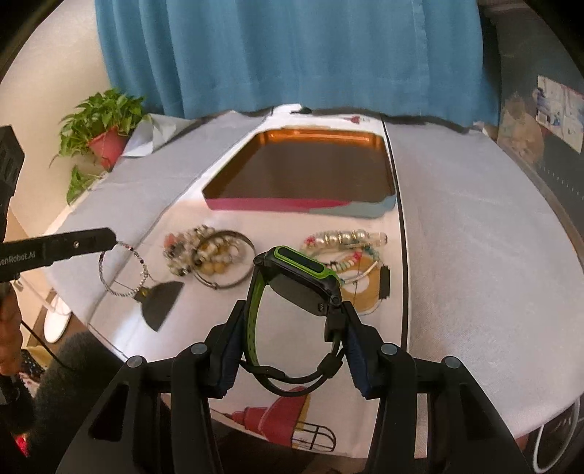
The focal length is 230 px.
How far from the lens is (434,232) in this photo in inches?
8.12

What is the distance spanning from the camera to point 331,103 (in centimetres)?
48.6

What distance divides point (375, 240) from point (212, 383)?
0.178 metres

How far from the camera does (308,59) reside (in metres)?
0.405

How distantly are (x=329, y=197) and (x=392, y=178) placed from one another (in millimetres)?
85

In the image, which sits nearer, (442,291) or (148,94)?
(442,291)

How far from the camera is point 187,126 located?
62.2 centimetres

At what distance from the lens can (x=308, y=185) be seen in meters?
0.293

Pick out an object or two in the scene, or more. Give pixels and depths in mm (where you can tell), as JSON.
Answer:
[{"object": "dark bangle", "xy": [212, 259]}, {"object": "empty orange-walled tray", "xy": [307, 175], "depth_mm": 311}, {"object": "blue curtain", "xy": [292, 55], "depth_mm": 448}, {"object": "thin chain bracelet", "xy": [124, 270]}]

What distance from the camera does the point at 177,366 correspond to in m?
0.062

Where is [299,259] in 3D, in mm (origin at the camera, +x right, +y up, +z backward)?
(3, -7, -115)

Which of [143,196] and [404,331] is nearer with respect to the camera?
[404,331]

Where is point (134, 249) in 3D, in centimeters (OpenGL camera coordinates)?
(-21.5, -0.4, -25.0)

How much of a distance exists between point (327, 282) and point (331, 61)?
0.554 m

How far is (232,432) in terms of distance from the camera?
0.113 metres

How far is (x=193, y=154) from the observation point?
45.8 cm

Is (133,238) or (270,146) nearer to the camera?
(133,238)

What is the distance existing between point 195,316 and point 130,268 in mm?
132
